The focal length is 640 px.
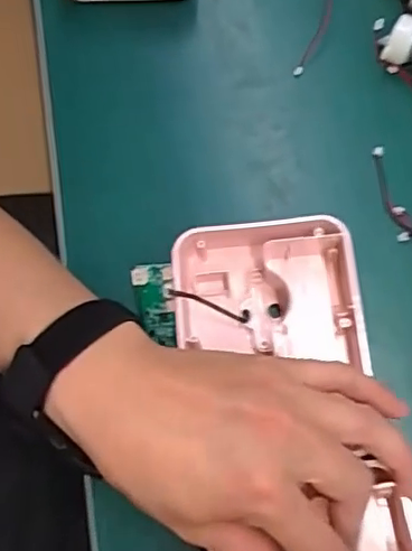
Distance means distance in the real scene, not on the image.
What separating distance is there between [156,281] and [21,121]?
2.368 ft

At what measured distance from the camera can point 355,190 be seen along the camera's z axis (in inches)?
16.08

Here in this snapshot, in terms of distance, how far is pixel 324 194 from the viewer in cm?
41.3

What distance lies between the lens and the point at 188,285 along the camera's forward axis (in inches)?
14.57

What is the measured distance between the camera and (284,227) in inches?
14.21

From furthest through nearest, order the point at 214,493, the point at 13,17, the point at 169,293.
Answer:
the point at 13,17 → the point at 169,293 → the point at 214,493

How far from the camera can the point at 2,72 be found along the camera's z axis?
938mm

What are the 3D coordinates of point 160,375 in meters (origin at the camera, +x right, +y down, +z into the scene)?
(-0.020, 0.045, 0.302)

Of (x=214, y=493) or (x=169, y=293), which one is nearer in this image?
(x=214, y=493)

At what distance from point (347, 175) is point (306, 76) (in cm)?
7.8

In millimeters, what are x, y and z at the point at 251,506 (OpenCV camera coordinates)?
(19, 93, 274)

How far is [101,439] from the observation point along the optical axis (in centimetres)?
29.3

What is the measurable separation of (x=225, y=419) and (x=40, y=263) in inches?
4.93

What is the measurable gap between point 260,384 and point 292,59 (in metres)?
0.241

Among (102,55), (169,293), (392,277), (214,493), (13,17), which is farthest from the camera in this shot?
(13,17)

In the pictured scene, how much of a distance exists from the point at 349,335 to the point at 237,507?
0.456 ft

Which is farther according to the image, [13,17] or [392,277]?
[13,17]

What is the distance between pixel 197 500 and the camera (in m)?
0.278

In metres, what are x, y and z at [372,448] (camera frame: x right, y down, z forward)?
(0.077, 0.079, 0.304)

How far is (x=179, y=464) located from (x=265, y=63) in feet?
0.907

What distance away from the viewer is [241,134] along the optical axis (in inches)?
16.61

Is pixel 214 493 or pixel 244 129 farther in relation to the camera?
pixel 244 129

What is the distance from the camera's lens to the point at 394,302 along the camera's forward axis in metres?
0.397
